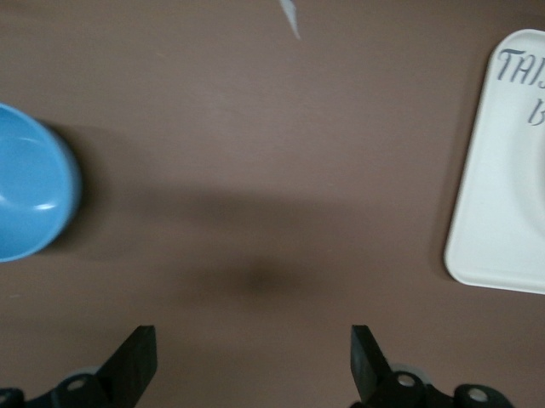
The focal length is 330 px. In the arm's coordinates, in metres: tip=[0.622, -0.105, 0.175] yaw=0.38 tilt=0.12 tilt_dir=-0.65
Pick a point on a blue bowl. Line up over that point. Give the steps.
Blue bowl: pixel (40, 180)
Where the gripper would land: (254, 234)
Error right in the picture ~ -0.200 m
Error up in the picture ~ 0.064 m
Picture right, in the arm's axes = (cos(yaw), sin(yaw)) = (cos(0.38), sin(0.38)) = (0.929, 0.371)
Picture up, in the arm's axes = (-sin(yaw), cos(yaw)) = (-0.371, 0.929)
Move = error right * picture right + error up * picture up = -0.200 * (0.929, 0.371) + 0.064 * (-0.371, 0.929) = (-0.210, -0.015) m
Goal = tip + move = (0.622, -0.105) + (-0.210, -0.015) = (0.412, -0.120) m
Length of the move = sqrt((-0.210)**2 + (-0.015)**2) = 0.211 m
Lined up to begin with (within 0.02 m)? 0.211 >= 0.02, so no
